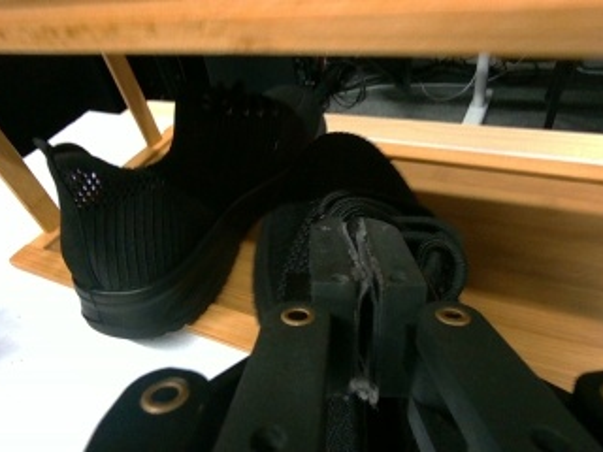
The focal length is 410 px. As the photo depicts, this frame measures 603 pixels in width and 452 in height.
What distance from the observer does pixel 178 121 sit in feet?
0.837

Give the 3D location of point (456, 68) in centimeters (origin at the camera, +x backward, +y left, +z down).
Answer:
(-177.6, -68.6, -69.4)

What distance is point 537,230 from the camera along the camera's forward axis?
273mm

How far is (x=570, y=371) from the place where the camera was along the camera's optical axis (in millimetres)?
202

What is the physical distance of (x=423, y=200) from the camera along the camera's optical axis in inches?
12.44

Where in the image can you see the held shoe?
[358, 189]

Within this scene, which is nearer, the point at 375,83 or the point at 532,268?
the point at 532,268

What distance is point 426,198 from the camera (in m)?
0.316

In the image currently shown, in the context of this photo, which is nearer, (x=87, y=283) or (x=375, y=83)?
(x=87, y=283)

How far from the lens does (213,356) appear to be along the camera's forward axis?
0.832ft

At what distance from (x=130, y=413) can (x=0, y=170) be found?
1.113 ft

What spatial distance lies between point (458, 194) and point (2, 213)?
435 millimetres

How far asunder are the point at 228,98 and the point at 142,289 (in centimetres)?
14.0

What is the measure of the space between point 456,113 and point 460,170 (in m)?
1.348

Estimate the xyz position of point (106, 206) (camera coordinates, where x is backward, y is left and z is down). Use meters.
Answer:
(-0.219, 0.103, -0.011)

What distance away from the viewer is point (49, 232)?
363 millimetres

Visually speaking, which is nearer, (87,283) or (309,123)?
(87,283)

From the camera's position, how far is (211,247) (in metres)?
0.272
